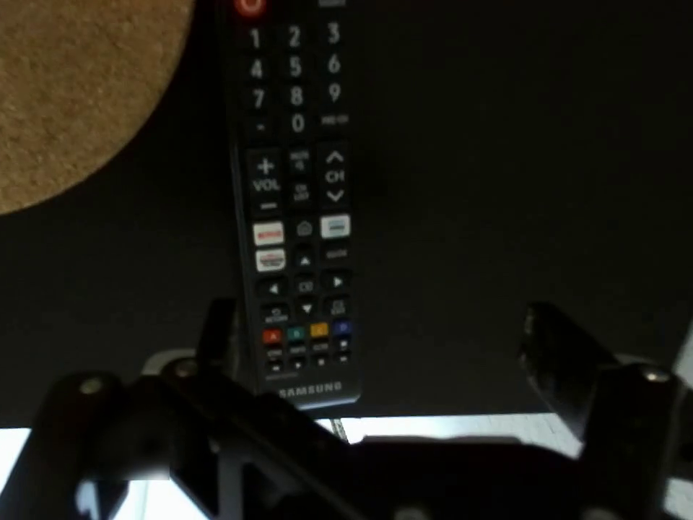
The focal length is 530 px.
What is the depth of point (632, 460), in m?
0.082
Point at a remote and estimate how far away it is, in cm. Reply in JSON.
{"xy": [283, 35], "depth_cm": 15.7}
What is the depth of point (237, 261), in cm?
20.5
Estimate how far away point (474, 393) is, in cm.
25.4
